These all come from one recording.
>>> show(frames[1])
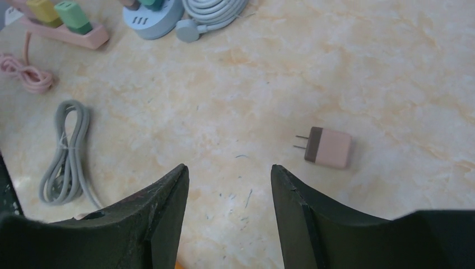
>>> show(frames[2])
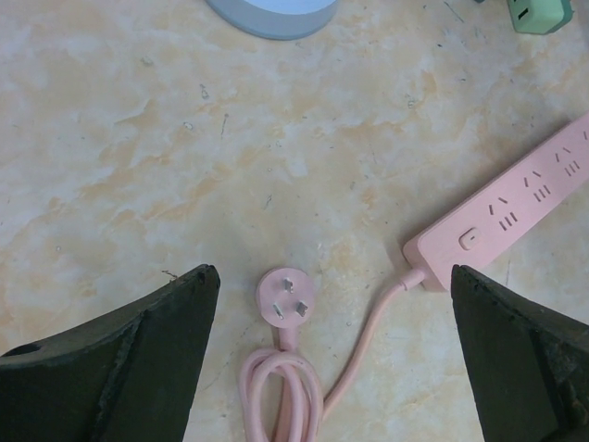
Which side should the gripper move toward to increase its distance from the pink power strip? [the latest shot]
left

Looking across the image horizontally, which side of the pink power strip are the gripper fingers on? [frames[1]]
right

